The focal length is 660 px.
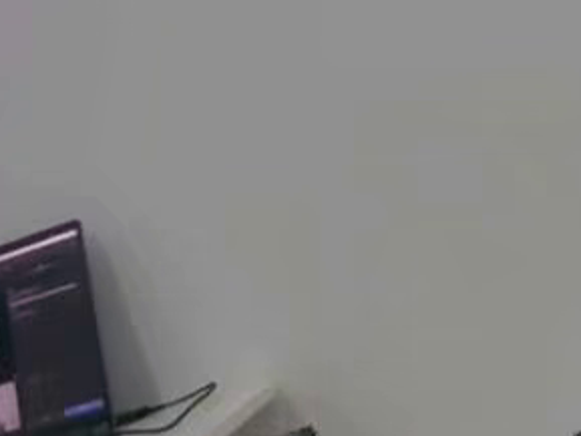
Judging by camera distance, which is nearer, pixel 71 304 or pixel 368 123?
pixel 368 123

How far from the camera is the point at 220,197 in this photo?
2.716 ft

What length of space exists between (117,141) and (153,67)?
0.334 ft

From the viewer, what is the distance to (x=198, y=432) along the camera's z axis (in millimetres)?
659

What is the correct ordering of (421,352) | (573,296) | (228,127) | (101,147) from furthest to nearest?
(101,147) → (228,127) → (421,352) → (573,296)

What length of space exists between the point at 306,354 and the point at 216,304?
12.9cm

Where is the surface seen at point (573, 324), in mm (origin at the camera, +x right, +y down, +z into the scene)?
(306, 114, 670)

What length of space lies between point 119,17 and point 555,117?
1.747 ft

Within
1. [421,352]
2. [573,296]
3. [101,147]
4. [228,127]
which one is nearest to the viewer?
[573,296]

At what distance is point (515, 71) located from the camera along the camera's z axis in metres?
0.692

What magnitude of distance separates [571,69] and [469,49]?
0.112 metres

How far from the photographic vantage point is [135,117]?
0.868 metres

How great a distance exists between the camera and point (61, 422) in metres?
0.839

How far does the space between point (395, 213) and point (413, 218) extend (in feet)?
0.070

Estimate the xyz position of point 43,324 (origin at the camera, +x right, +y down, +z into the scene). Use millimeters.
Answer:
(-298, 134, 876)

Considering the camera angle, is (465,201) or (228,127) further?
(228,127)

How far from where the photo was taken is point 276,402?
0.806 metres

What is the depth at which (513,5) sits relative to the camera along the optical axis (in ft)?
2.268

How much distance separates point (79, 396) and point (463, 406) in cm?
45.8

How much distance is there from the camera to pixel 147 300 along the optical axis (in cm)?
86.9

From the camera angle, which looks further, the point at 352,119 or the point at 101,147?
the point at 101,147

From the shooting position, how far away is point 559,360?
2.216 ft

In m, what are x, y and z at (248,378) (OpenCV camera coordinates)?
(-0.049, 0.196, 0.817)
